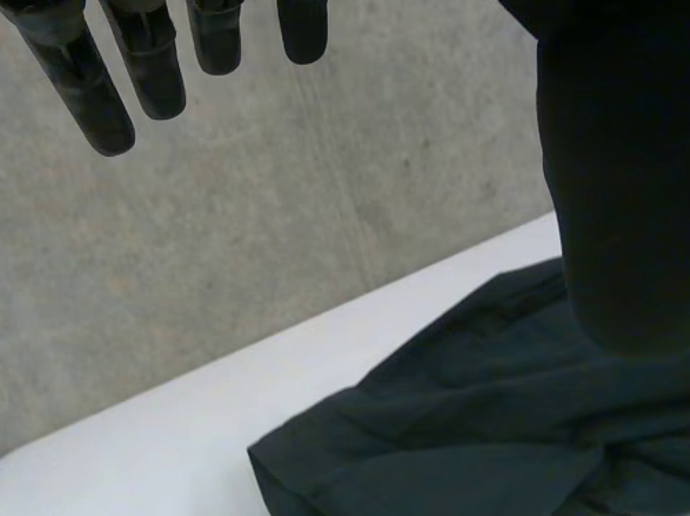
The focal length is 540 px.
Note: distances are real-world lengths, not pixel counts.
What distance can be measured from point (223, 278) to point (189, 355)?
114 mm

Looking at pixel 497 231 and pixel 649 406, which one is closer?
pixel 649 406

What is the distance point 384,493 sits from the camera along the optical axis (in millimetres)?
359

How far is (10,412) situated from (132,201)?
0.307m

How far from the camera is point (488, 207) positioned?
2.625ft

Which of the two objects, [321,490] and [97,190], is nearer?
[321,490]

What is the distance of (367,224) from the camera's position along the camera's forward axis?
0.744 meters

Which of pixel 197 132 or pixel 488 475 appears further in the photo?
pixel 197 132

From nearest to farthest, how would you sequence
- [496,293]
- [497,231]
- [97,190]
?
[496,293], [97,190], [497,231]

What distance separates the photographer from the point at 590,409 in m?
0.342

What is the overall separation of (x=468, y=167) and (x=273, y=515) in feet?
1.777

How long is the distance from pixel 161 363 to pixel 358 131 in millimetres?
398

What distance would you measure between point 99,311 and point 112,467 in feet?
0.633

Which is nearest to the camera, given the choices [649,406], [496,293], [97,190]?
[649,406]

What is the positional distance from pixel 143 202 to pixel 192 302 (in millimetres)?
139

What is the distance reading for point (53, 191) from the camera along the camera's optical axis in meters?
0.607

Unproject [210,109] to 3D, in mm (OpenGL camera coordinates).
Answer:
(-161, 177, -643)

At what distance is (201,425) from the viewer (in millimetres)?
580

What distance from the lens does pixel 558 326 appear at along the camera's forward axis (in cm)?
43.5

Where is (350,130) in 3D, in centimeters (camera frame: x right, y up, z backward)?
(0.6, 16.6, -70.6)

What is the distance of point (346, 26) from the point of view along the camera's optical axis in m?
0.673

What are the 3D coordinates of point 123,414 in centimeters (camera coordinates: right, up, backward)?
(-27.7, -19.6, -65.7)

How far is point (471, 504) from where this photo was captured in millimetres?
329
